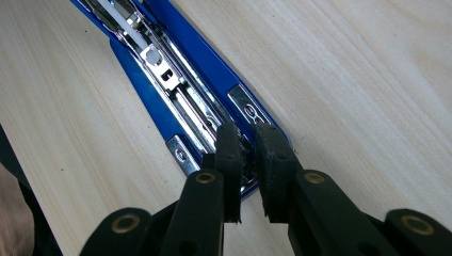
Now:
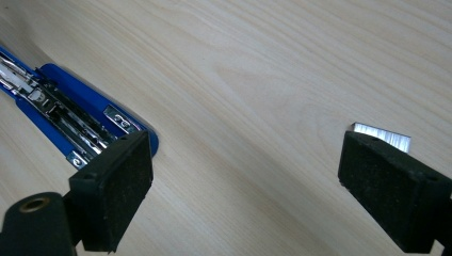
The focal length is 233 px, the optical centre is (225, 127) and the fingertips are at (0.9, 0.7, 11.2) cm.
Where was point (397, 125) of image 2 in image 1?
out of view
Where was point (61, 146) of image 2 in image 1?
[160, 124]
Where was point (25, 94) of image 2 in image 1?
[134, 47]
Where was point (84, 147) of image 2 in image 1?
[194, 130]
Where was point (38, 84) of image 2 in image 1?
[151, 33]
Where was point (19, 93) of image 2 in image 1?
[125, 40]
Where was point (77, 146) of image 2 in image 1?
[184, 129]
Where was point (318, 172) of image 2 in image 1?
out of view
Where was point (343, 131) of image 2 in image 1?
out of view
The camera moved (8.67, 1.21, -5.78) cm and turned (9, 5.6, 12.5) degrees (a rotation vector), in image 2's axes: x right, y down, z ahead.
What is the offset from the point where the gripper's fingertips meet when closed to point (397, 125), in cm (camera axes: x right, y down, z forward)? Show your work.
Same point in image 1: out of view, so can't triangulate
Estimated depth ≈ 16.4 cm
Right of the camera = (x − centre x) × depth ÷ focal length = (397 − 225) × 16.4 ÷ 233 = 12.1 cm
Down from the camera = (y − centre y) × depth ÷ focal length = (125 − 127) × 16.4 ÷ 233 = -0.1 cm
From the fingertips = (right, down, depth) − fingertips = (12.1, -0.1, 16.4) − (0.9, 0.7, 11.2) = (11.2, -0.8, 5.2) cm
Is that point where the fingertips would close? no
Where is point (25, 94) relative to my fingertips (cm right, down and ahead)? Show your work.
Same point in image 1: (134, 47)
Lens distortion: small
Corrected for the turn = (134, 47) rotated by (-9, -5.6, -12.5) degrees = (99, 107)
Disparity in x = 99 − 25 = 74 px
Pixels from centre = 99 − 225 = -126 px
Depth = (focal length × move right − pixels from centre × move ahead) ÷ disparity = (233 × 8.67 − (-126) × (-5.78)) ÷ 74 = (2020.11 − 728.28) ÷ 74 = 1291.83 ÷ 74 = 17.5 cm
Right of the camera ≈ -15.3 cm
Down from the camera ≈ -2.5 cm
From the fingertips = (right, down, depth) − fingertips = (-15.3, -2.5, 17.5) − (0.9, 0.7, 11.2) = (-16.2, -3.2, 6.3) cm
Is that point where the fingertips would close? no
